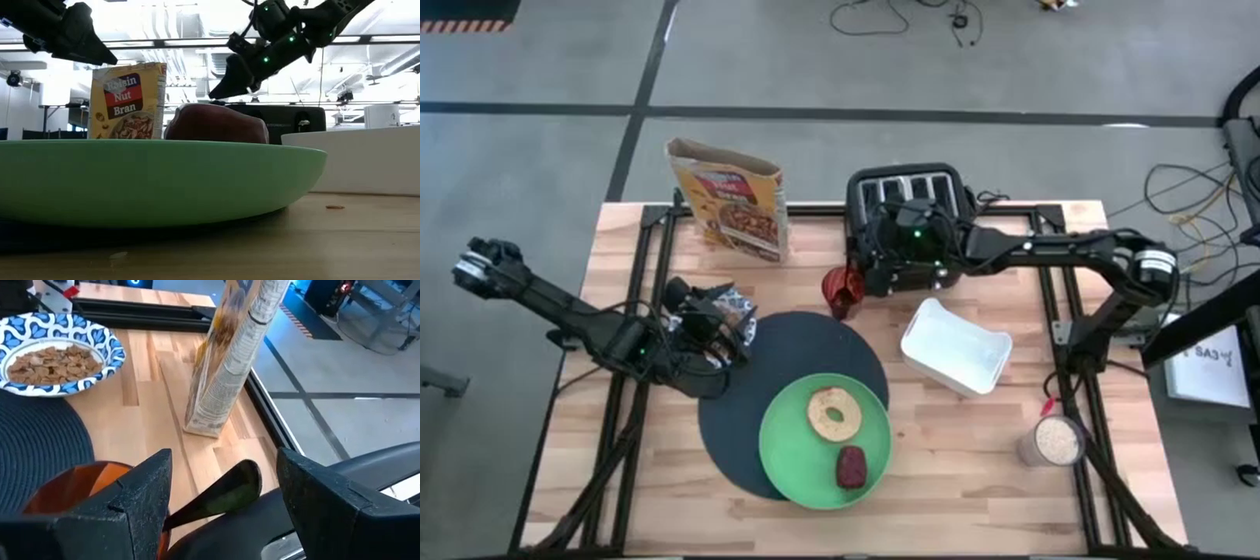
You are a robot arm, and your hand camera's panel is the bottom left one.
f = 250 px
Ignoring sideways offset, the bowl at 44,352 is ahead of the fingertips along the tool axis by 29.4 cm.
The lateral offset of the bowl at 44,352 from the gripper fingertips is 25.3 cm to the left.
